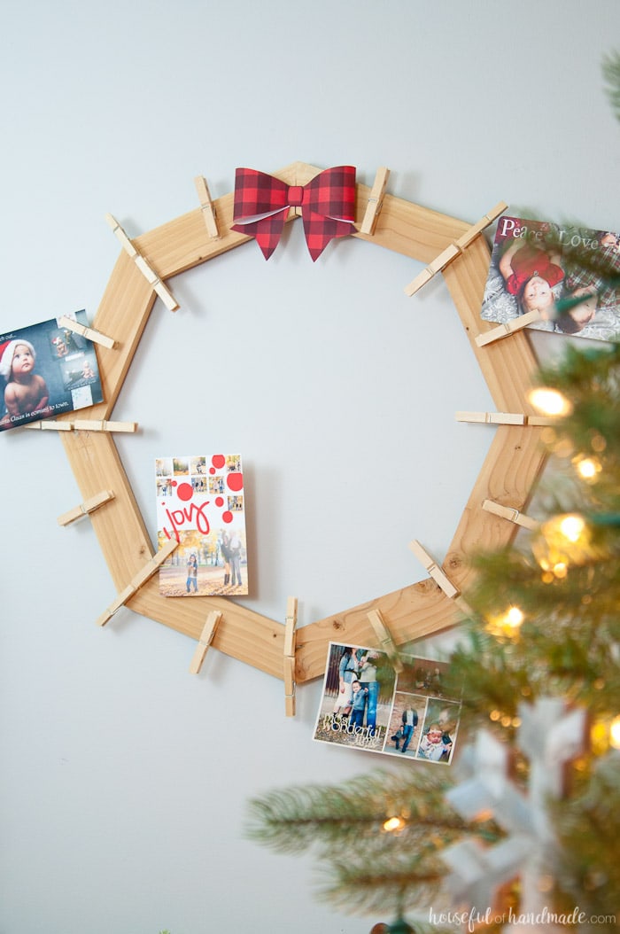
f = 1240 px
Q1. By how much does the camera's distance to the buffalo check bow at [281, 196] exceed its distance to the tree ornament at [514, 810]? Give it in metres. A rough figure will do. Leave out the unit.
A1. 0.7

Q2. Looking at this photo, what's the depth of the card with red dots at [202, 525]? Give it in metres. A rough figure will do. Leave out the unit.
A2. 1.6

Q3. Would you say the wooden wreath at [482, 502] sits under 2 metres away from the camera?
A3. yes

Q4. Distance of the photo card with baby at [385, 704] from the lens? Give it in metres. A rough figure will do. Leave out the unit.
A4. 1.5

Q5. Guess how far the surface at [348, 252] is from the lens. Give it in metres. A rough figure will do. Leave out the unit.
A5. 1.5

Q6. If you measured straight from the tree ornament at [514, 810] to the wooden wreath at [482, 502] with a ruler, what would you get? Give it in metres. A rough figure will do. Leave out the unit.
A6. 0.7

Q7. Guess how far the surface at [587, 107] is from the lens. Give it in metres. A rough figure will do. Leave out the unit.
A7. 1.5

